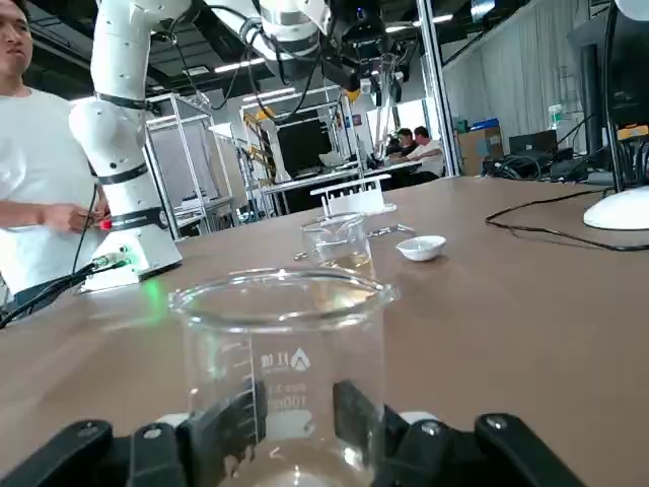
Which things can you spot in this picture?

There are two glass beakers, a small white dish, a white robot arm, a black gripper, a brown table, cables, metal frames and a few people.

Give the 3D distance separating the spot at pixel (634, 407) and the person seen at (35, 192). Answer in mm. Tell me briefly.

Approximately 1409 mm.

Determine whether the spot at pixel (100, 384) is positioned farther from the camera than the person seen at (35, 192). (yes/no)

No

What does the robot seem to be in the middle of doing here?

The gripper seems to be handling a glass beaker at a table.

distance camera the spot at pixel (208, 449)
Answer in mm. Tell me briefly.

Roughly 96 mm.

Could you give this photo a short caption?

Robot gripper with beaker in a lab

What's the distance from my viewpoint to the spot at pixel (634, 407)? Answer in mm. Tell me briefly.

210 mm, roughly.

